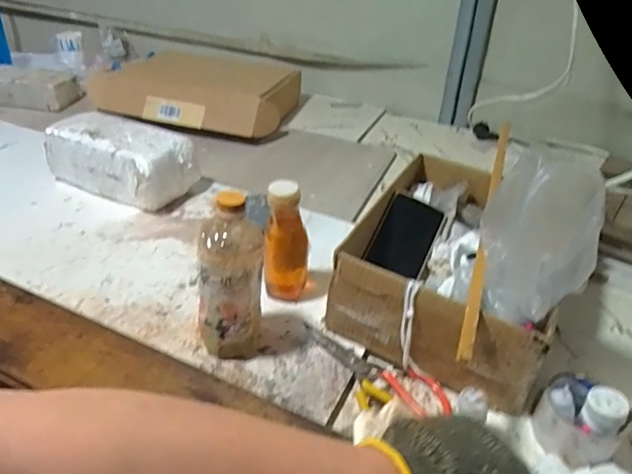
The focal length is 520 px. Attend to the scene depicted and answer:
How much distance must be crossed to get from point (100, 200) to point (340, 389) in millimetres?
565

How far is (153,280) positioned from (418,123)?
81.2cm

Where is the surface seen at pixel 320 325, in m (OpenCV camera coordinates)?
(0.006, 0.114, 0.679)

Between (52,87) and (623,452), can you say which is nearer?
(623,452)

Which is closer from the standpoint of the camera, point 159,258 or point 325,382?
point 325,382

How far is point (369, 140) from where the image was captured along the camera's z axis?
1.172 m

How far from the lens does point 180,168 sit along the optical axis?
863mm

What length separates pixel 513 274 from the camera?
1.725 feet

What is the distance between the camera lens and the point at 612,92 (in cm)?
112.3

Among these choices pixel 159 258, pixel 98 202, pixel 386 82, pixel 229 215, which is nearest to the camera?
pixel 229 215

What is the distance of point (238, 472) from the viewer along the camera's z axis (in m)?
0.237

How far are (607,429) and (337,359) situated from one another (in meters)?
0.289

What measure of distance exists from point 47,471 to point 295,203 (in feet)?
1.531

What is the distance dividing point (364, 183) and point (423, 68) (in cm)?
48.6

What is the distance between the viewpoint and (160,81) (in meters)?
1.308

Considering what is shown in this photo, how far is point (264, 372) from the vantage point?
1.997 ft

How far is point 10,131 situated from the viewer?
1139mm

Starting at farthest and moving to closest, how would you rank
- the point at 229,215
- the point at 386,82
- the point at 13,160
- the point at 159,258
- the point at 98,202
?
the point at 386,82, the point at 13,160, the point at 98,202, the point at 159,258, the point at 229,215

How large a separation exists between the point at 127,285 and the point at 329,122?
71.2 cm

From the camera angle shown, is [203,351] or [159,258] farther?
[159,258]

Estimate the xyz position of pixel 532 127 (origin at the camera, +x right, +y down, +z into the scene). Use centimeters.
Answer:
(50.7, -25.6, 122.7)

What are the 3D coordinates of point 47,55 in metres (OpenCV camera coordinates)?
(-0.783, -0.530, 1.528)

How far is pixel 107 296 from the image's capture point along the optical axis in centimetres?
70.6
